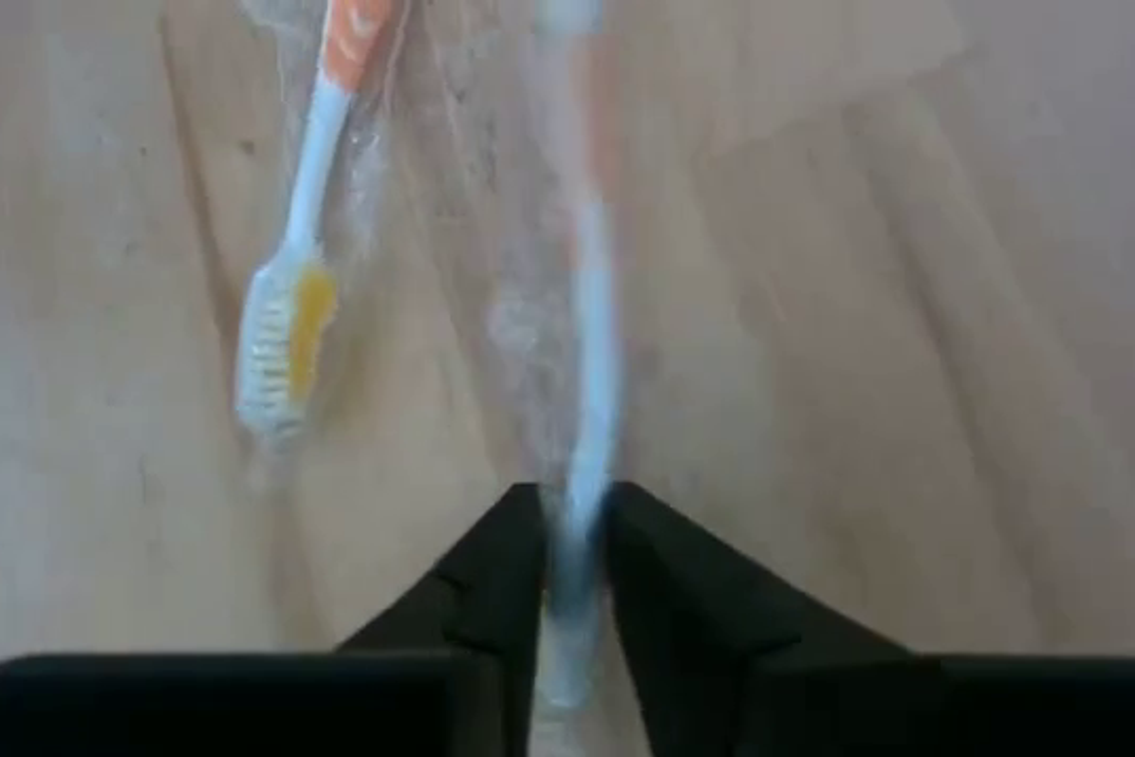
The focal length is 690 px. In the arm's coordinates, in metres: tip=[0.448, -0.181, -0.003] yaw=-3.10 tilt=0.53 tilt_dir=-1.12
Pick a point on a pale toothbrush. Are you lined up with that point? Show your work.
Pale toothbrush: pixel (575, 555)
Where the gripper would land: (569, 506)
Offset right in the image ~ 0.002 m
Offset up in the image ~ -0.006 m
Image right, in the arm's axes = (cos(yaw), sin(yaw)) = (cos(-3.10), sin(-3.10)) = (-0.999, -0.042)
Image up, in the arm's axes = (-sin(yaw), cos(yaw)) = (0.042, -0.999)
Move = offset right * image right + offset up * image up = 0.002 * (-0.999, -0.042) + (-0.006) * (0.042, -0.999) = (-0.002, 0.006) m
Goal = tip + move = (0.448, -0.181) + (-0.002, 0.006) = (0.446, -0.175) m
Length of the move = sqrt((-0.002)**2 + 0.006**2) = 0.006 m
Lined up (within 0.02 m)? 0.006 < 0.02, so yes
